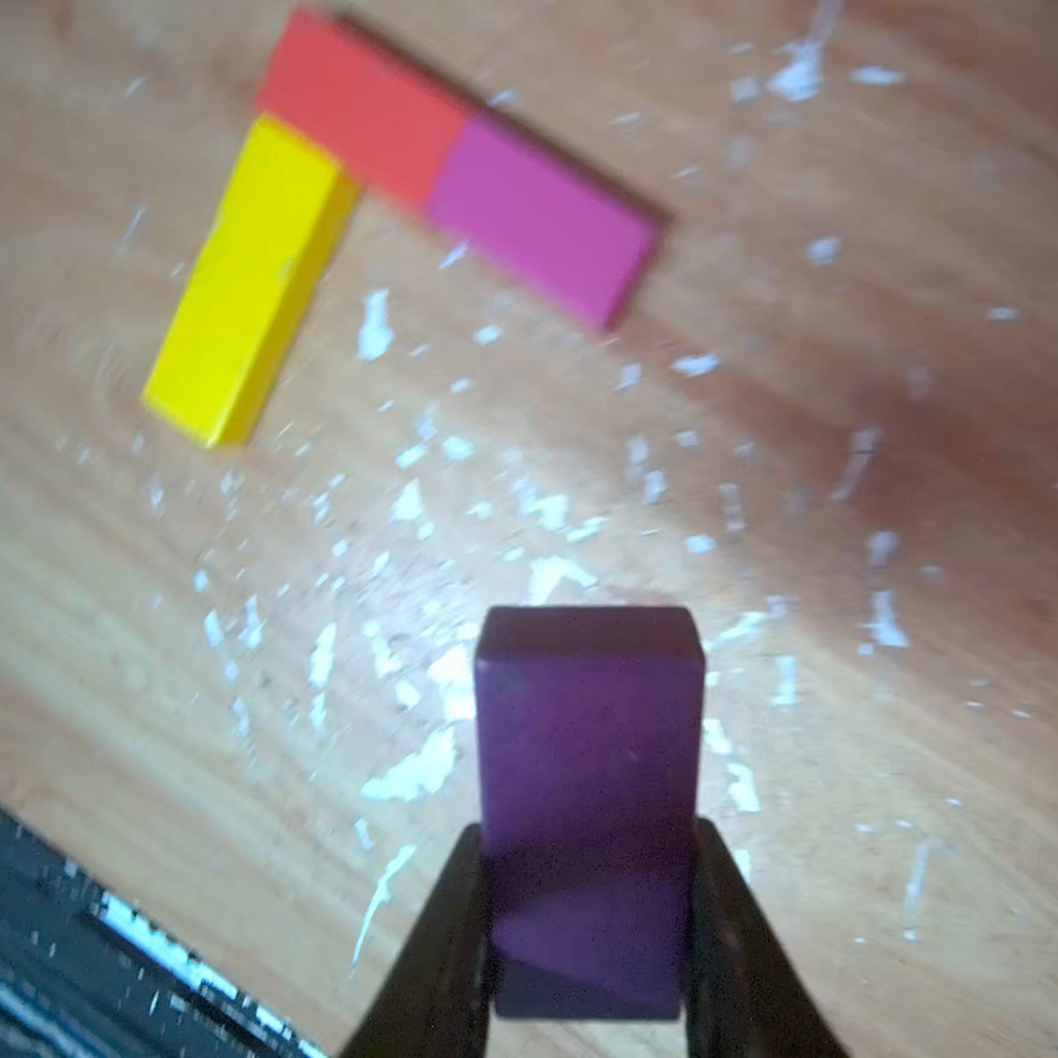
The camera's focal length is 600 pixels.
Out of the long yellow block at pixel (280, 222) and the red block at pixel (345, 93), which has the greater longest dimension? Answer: The long yellow block.
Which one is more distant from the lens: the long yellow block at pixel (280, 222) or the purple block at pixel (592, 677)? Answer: The long yellow block.
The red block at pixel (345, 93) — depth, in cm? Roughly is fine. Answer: 17 centimetres.
